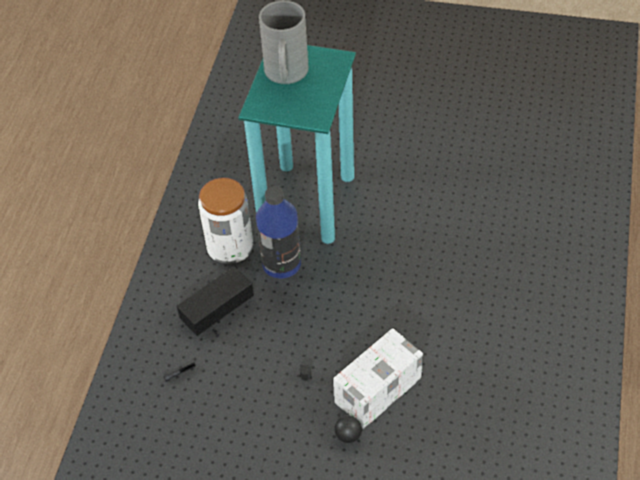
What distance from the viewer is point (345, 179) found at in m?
2.046

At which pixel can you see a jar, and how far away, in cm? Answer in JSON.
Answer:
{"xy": [226, 220], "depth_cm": 184.2}

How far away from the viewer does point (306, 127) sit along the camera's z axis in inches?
68.08

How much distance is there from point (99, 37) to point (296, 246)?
181.8 cm

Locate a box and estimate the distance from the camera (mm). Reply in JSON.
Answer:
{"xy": [378, 377], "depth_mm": 1702}

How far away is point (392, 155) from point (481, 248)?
269 millimetres

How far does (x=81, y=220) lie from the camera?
2995mm

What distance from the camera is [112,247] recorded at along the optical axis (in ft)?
9.626

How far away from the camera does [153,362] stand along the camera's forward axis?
1.823 meters

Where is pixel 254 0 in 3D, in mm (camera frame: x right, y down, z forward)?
(-141, -514, 2376)

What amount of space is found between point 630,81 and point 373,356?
85.6cm

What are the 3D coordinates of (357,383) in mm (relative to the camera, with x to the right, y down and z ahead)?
(58, 220, 1697)

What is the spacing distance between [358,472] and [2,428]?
1231mm

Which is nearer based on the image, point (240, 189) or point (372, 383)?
point (372, 383)

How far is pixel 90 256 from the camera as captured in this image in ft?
9.574

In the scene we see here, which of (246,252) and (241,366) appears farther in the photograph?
(246,252)

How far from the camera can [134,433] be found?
1744mm

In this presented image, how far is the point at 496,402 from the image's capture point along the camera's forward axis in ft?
5.752
